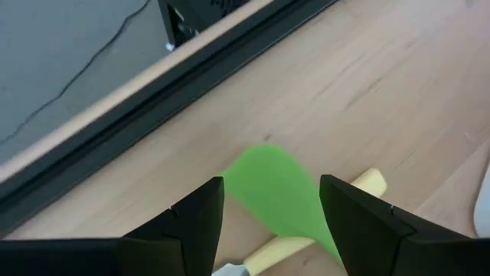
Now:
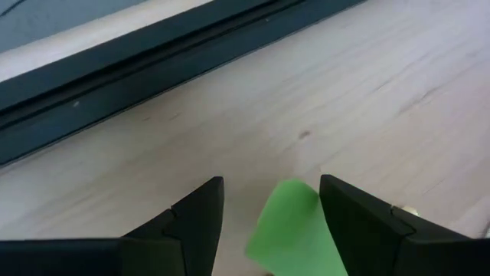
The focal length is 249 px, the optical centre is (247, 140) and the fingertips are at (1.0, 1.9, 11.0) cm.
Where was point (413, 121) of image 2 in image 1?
[362, 111]
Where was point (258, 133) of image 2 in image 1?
[231, 141]
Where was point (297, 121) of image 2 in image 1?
[259, 128]
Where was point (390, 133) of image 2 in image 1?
[343, 123]
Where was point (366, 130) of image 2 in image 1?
[320, 125]
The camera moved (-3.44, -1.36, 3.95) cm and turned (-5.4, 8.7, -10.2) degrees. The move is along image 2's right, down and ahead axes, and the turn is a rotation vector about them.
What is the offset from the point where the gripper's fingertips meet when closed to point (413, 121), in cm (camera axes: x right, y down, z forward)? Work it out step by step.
Same point in image 1: (362, 111)
Lens distortion: small
Corrected for the turn = (362, 111) rotated by (5.4, -8.7, 10.2) degrees = (325, 106)
Parallax in x = 325 - 413 = -88 px
Pixels from centre = 325 - 247 = 78 px
Depth = (focal length · move right - pixels from centre · move ahead) / parallax = (249 · (-3.44) - 78 · 3.95) / (-88) = (-856.56 - 308.1) / (-88) = -1164.66 / (-88) = 13.2 cm
Right of the camera = (x - centre x) · depth / focal length = (413 - 247) · 13.2 / 249 = 8.8 cm
Down from the camera = (y - centre y) · depth / focal length = (121 - 140) · 13.2 / 249 = -1.0 cm
From the fingertips = (right, down, depth) - fingertips = (8.8, -1.0, 13.2) - (1.0, 1.9, 11.0) = (7.8, -2.9, 2.2) cm
If I closed now, would that point be between the fingertips? no
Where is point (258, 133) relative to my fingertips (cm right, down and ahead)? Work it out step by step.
Same point in image 1: (231, 141)
Lens distortion: small
Corrected for the turn = (231, 141) rotated by (5.4, -8.7, 10.2) degrees = (195, 111)
Parallax in x = 195 - 258 = -63 px
Pixels from centre = 195 - 247 = -52 px
Depth = (focal length · move right - pixels from centre · move ahead) / parallax = (249 · (-3.44) - (-52) · 3.95) / (-63) = (-856.56 - (-205.4)) / (-63) = -651.16 / (-63) = 10.3 cm
Right of the camera = (x - centre x) · depth / focal length = (258 - 247) · 10.3 / 249 = 0.5 cm
Down from the camera = (y - centre y) · depth / focal length = (133 - 140) · 10.3 / 249 = -0.3 cm
From the fingertips = (right, down, depth) - fingertips = (0.5, -0.3, 10.3) - (1.0, 1.9, 11.0) = (-0.5, -2.2, -0.7) cm
If I closed now, would that point be between the fingertips? no
